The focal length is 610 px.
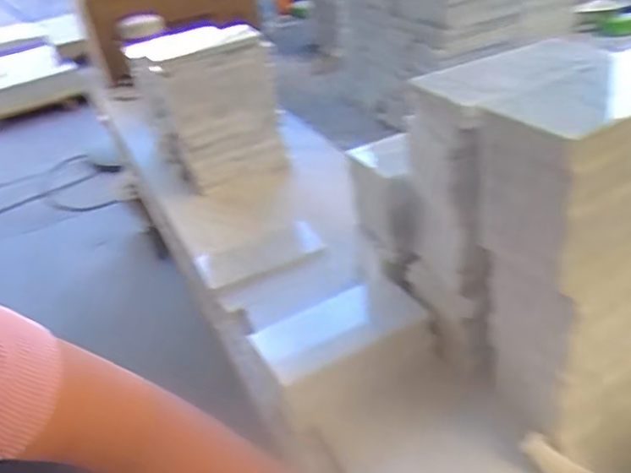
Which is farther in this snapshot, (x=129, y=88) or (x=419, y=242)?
(x=129, y=88)

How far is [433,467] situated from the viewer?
0.502 metres

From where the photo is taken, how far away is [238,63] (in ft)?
2.819

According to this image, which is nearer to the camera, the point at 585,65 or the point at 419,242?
the point at 585,65

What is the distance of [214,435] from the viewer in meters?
0.378

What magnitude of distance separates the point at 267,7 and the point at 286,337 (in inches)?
50.77

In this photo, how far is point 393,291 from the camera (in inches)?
24.55

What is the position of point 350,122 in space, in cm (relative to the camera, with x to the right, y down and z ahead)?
(7.0, -22.8, 121.9)

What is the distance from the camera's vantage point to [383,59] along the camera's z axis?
1.074 metres

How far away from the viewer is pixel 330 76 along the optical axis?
1.285m

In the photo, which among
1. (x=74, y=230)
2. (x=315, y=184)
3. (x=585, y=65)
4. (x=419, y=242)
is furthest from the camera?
(x=74, y=230)

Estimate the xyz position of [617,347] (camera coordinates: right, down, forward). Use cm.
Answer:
(22.8, 8.4, 46.0)

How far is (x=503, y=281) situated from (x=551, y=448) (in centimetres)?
14.6

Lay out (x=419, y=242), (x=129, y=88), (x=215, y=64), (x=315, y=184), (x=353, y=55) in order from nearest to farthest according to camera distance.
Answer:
(x=419, y=242) → (x=215, y=64) → (x=315, y=184) → (x=353, y=55) → (x=129, y=88)

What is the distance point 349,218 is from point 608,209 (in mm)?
461

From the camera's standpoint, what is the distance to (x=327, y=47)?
1502 millimetres

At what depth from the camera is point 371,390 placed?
553 mm

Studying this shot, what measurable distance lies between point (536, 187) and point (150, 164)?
0.813 meters

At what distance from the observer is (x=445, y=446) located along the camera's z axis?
1.679 ft

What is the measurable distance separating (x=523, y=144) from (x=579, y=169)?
4.2cm

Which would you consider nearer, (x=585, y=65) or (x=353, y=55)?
(x=585, y=65)

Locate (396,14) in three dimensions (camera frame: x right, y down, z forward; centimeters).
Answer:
(13.2, -36.3, 99.7)

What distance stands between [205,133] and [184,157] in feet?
0.265
